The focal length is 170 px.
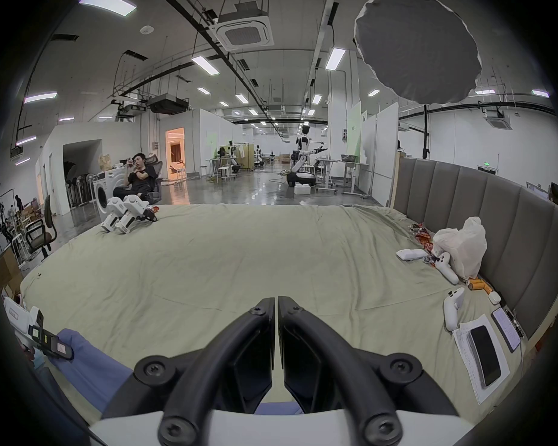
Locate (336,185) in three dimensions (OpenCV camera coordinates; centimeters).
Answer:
(157.0, -104.0, 448.4)

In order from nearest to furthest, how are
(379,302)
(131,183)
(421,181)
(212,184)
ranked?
(379,302)
(421,181)
(131,183)
(212,184)

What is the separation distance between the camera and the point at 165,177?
19.355 feet

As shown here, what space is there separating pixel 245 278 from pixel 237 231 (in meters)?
0.294

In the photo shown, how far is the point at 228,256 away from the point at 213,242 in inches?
4.56

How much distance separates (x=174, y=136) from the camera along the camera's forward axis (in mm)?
5730

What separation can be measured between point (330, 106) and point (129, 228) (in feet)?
20.715

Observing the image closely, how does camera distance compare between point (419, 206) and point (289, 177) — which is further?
point (289, 177)

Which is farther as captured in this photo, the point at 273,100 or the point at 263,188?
the point at 273,100

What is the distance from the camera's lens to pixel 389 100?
463.2 cm

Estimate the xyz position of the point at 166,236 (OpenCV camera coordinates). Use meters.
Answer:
(-0.468, 0.055, 0.614)

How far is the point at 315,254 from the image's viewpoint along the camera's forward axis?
1.703 feet

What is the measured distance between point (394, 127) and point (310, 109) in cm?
514.1

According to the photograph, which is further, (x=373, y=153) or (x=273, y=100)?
(x=273, y=100)

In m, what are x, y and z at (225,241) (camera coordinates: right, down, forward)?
(-0.192, 0.066, 0.598)

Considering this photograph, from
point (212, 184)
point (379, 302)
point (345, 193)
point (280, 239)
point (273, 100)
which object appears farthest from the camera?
point (273, 100)

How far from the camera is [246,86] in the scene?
5053 millimetres

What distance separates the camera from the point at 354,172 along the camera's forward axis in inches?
143.66

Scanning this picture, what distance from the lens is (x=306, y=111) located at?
6075mm

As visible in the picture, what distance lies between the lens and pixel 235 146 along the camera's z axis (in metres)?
6.224

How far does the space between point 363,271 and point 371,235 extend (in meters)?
0.250

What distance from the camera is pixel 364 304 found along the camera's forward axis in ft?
1.059

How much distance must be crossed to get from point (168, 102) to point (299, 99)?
5.275m
